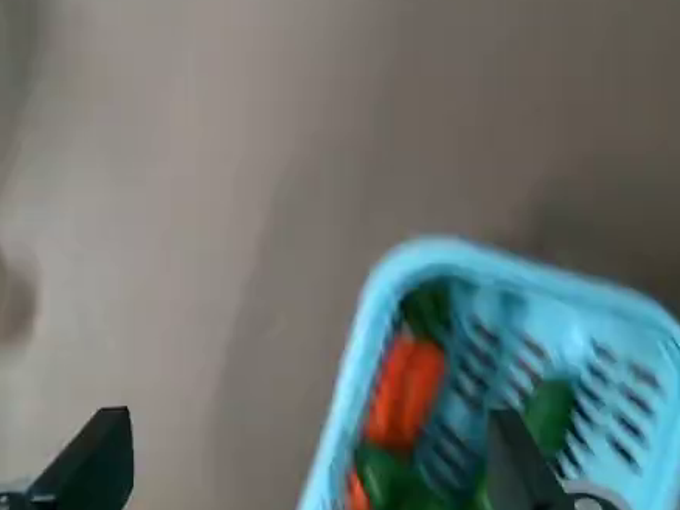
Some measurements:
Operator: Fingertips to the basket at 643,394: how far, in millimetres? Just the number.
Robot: 304
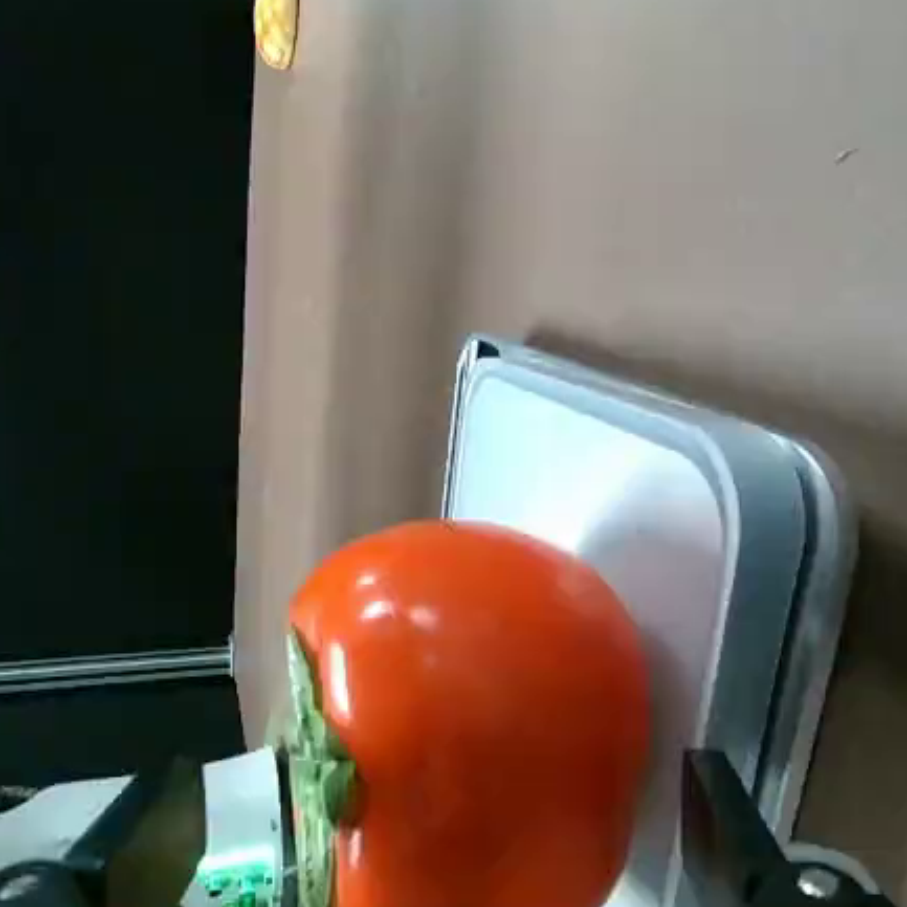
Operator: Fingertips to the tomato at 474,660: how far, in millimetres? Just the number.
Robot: 28
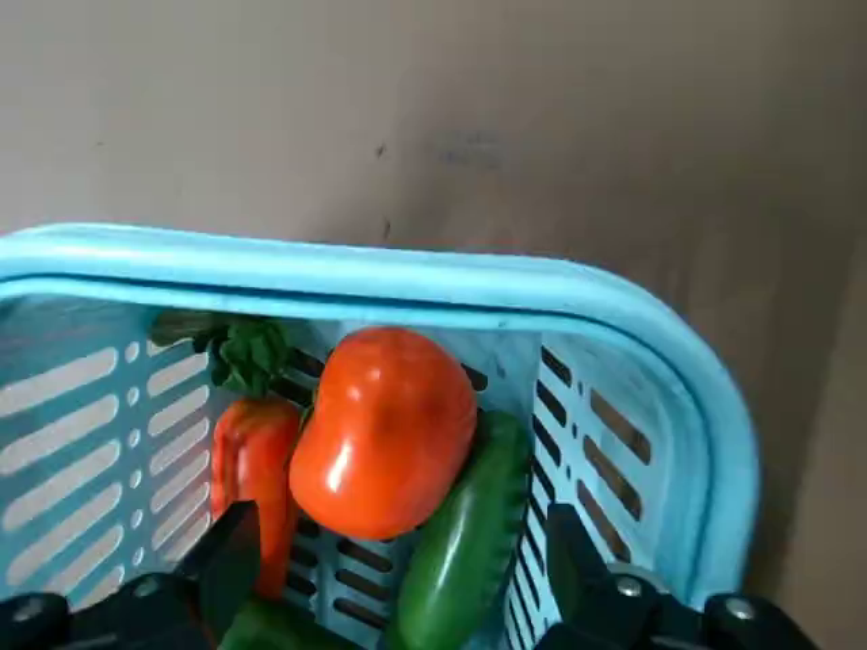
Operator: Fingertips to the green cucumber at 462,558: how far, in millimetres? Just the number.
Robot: 99
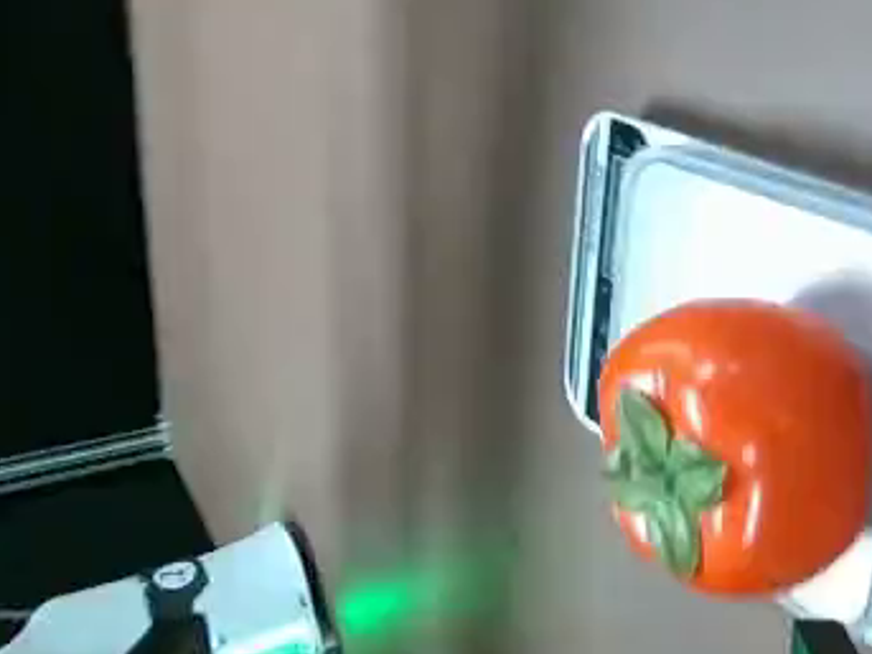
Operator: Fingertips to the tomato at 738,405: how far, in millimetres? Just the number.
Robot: 119
